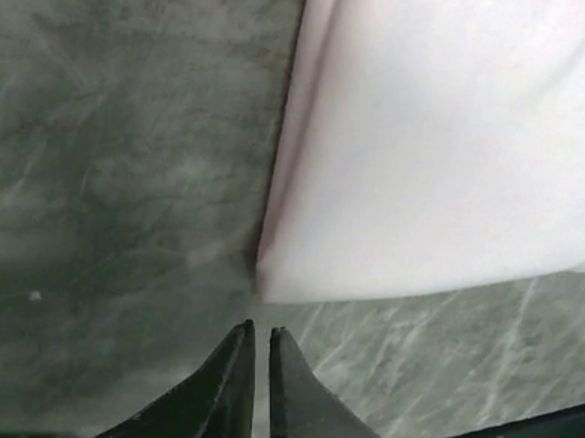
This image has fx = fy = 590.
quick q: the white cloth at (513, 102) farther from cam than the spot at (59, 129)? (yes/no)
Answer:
Yes.
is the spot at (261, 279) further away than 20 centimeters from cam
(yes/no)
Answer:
No.
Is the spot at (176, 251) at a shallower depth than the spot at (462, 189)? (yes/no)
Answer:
Yes.
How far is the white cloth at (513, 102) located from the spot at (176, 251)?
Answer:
Around 10.6 centimeters.
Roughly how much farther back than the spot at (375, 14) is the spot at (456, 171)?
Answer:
Around 3.3 centimeters.
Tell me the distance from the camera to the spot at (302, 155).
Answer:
Around 14.6 centimeters.
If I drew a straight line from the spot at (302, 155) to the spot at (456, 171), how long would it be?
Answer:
Around 5.2 centimeters.
